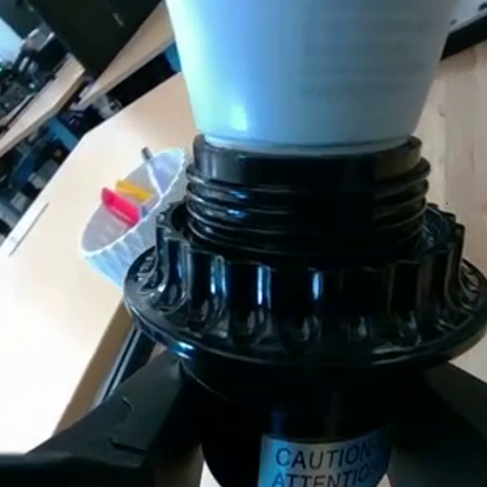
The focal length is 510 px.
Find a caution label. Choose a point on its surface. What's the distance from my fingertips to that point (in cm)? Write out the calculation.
Where the fingertips would meet: at (296, 352), depth ≈ 11.0 cm
Caution label: at (317, 479), depth ≈ 8.1 cm
Ahead = object depth - fingertip depth = 8.1 - 11.0 = -2.9 cm
Right of the fingertips ≈ 0.1 cm
Down from the fingertips ≈ 1.6 cm
Total distance = √(ahead² + right² + down²) = √((-2.9)² + 0.1² + 1.6²) = 3.3 cm
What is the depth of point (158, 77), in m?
2.311
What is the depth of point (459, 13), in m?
0.488
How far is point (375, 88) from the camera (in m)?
0.072
